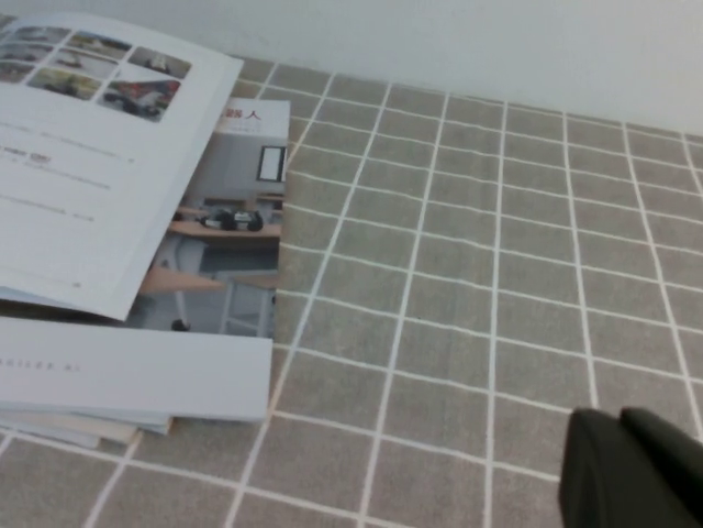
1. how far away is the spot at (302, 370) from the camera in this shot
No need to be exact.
32 cm
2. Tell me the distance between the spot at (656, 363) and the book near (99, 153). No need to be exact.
33 cm
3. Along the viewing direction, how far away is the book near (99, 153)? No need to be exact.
39 cm
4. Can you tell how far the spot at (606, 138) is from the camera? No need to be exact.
54 cm
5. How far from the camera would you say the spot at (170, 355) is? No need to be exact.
30 cm
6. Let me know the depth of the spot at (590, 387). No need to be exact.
33 cm
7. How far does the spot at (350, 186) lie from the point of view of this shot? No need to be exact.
44 cm
